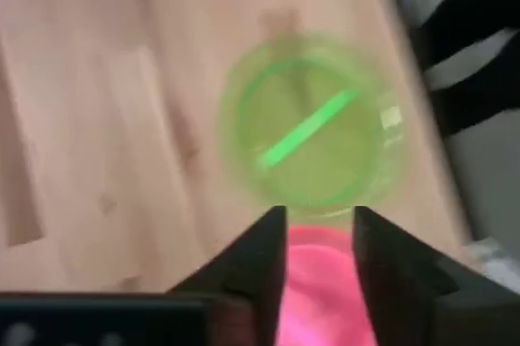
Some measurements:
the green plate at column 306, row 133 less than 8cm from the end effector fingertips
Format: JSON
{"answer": false}
